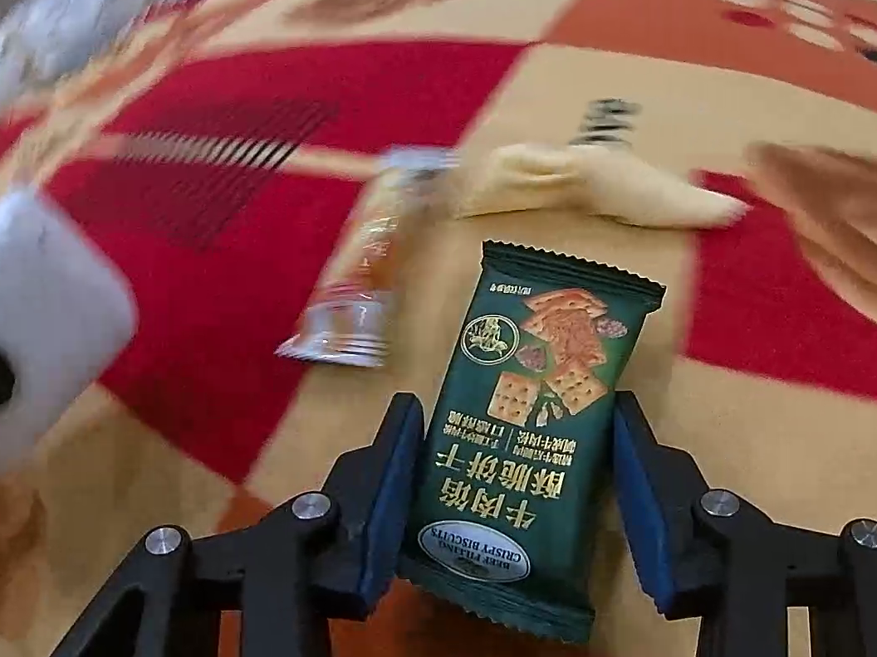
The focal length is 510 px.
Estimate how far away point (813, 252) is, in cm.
15.8
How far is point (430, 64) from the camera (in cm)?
26.7
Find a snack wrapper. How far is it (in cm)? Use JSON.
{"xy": [501, 529], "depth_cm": 9.7}
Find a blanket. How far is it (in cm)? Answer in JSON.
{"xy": [865, 346], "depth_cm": 13.2}
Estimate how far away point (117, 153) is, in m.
0.255
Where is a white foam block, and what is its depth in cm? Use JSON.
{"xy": [76, 304], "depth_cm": 10.4}
